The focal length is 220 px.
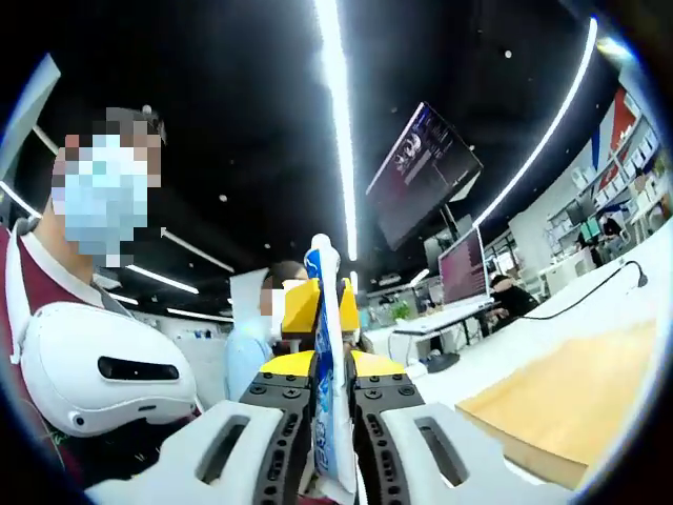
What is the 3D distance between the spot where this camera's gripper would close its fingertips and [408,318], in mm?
3310

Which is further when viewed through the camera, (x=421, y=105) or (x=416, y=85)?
(x=416, y=85)

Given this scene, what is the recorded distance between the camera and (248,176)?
8.529ft

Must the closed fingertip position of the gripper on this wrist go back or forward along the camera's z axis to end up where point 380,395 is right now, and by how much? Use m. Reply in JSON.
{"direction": "back", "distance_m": 0.065}

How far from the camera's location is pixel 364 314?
444.3 cm

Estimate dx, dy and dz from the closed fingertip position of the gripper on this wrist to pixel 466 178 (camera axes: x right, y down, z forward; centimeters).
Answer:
(42.0, -29.5, 47.1)

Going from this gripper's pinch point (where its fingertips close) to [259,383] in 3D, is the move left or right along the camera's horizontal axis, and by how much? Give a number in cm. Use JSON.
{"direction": "left", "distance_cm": 3.9}

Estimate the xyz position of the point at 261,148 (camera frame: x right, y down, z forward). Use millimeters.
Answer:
(-833, -1196, 2277)

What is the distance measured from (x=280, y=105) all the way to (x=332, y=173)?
3.923ft

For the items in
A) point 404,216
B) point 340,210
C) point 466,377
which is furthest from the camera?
point 340,210

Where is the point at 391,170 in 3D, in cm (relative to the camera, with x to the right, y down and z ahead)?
(26.3, -36.7, 93.1)

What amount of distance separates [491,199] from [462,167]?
439.5cm

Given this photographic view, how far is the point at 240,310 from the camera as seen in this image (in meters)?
4.55

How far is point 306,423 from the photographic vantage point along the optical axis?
5.6cm

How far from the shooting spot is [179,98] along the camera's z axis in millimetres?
1376

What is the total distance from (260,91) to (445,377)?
2.41 m

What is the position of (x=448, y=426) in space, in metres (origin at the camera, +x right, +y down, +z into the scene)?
(0.034, 0.051, 0.043)

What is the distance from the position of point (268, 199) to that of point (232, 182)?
0.61 meters

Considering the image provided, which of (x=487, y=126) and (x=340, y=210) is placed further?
(x=340, y=210)

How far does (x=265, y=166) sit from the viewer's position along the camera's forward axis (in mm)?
2532

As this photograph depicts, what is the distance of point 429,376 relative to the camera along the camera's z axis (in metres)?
0.42

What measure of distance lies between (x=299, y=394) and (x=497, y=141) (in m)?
3.93

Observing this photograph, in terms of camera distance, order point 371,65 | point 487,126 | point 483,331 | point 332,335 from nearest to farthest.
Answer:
point 332,335 → point 483,331 → point 371,65 → point 487,126

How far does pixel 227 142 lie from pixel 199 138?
0.35 metres

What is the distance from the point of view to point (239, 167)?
8.013ft

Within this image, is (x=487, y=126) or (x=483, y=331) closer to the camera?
(x=483, y=331)

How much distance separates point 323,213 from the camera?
356.8 cm
